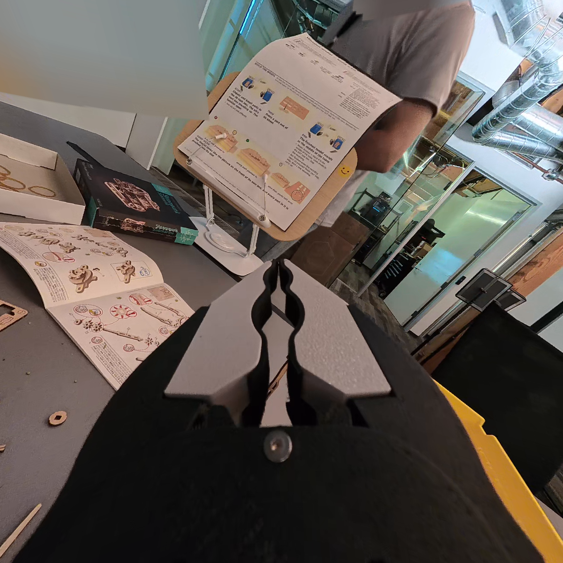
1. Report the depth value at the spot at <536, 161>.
roughly 2946 mm
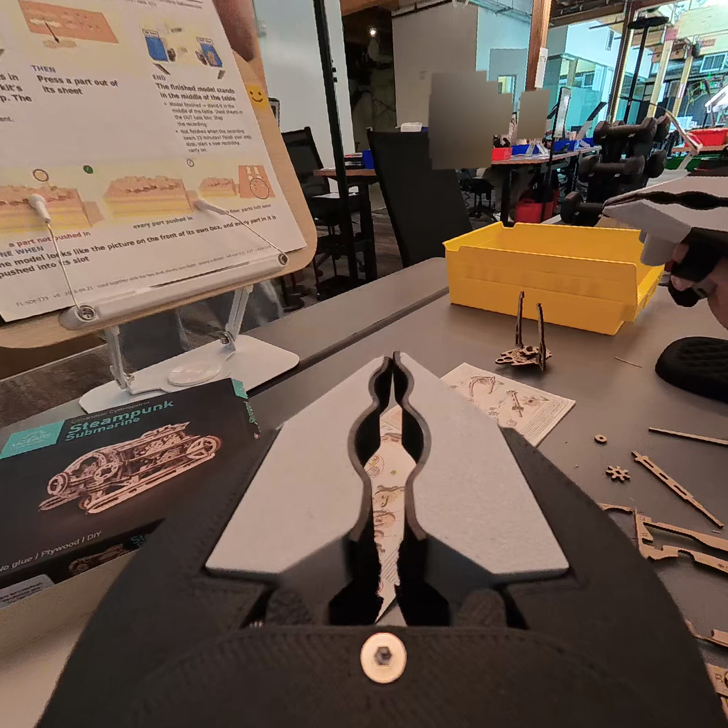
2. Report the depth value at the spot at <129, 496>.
roughly 282 mm
